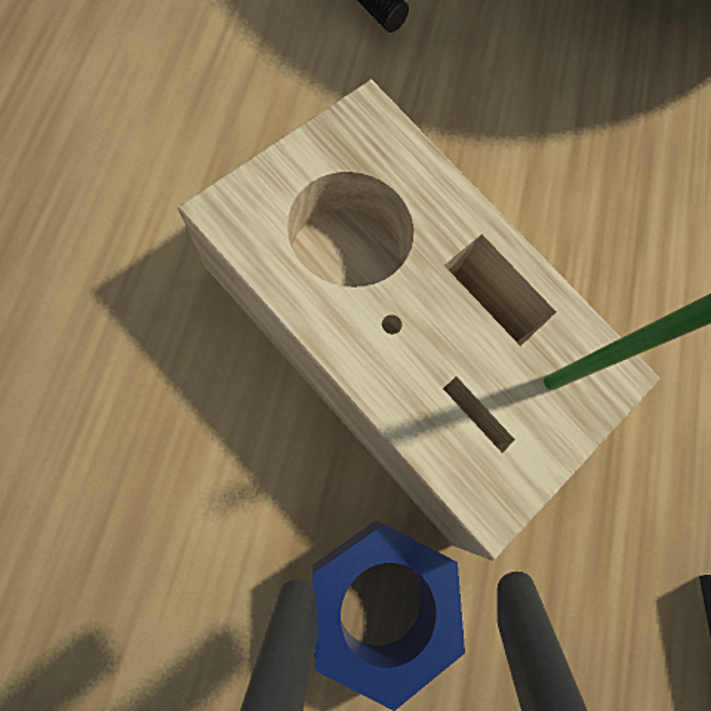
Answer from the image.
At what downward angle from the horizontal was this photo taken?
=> 75°
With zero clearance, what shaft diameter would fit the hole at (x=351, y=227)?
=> 3 centimetres
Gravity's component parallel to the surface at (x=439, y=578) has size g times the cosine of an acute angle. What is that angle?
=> 90°
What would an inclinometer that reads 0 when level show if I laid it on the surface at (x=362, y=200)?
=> 90°
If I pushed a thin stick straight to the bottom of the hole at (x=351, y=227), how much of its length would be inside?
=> 2 centimetres
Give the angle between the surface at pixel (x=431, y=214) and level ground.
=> 0°
